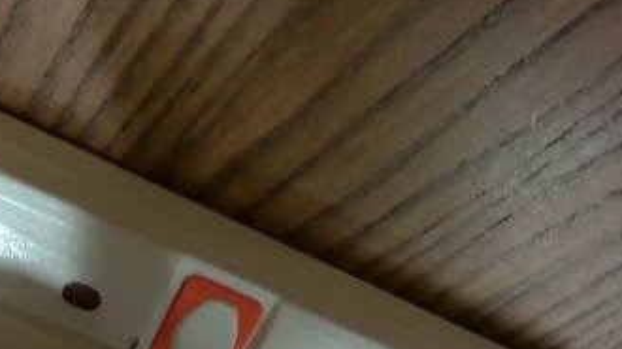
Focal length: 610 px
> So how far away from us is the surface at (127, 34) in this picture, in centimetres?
Estimated at 10.4 centimetres.
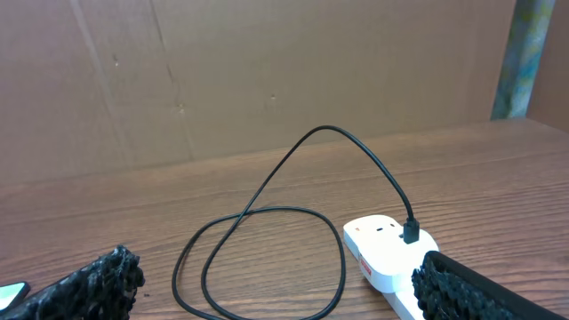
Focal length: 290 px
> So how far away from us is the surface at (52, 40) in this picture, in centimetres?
Estimated at 53.4 centimetres.
